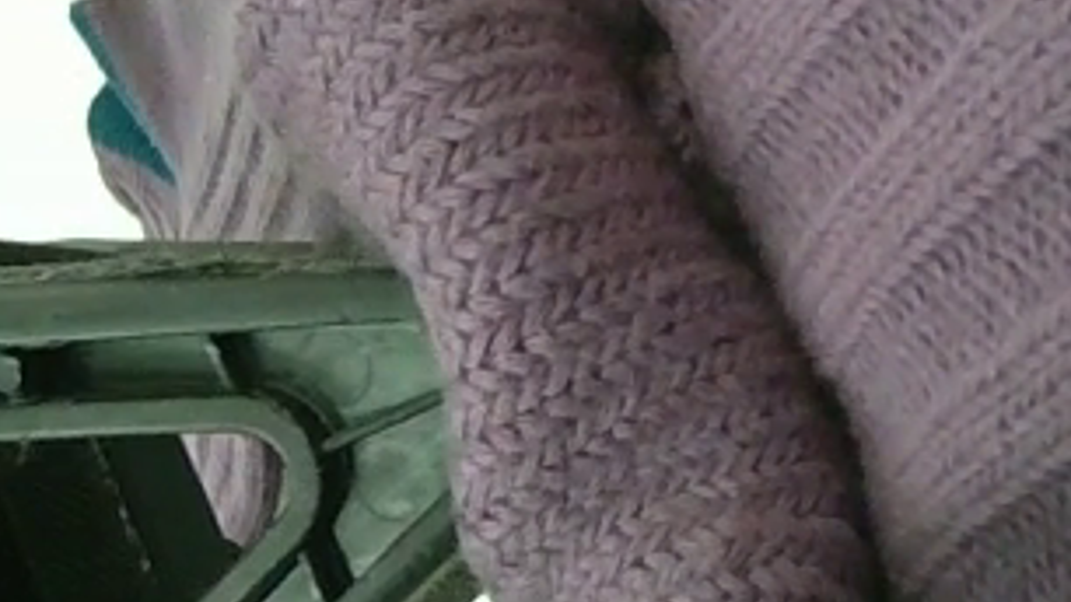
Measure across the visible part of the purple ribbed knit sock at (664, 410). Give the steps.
Real span ≈ 2.4 cm
Edges: (460, 507), (796, 349)
Span in pixels = √((796 - 460)² + (507 - 349)²) = 371 px
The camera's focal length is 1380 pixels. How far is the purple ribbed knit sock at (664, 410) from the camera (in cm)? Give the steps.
Depth = focal length × real span / span in pixels = 1380 × 2.4 / 371 = 8.9 cm
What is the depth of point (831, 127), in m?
0.089
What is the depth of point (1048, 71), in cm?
7.3
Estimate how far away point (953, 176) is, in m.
0.080
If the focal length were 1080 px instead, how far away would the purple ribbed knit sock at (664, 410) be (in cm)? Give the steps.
Depth = focal length × real span / span in pixels = 1080 × 2.4 / 371 = 7.0 cm
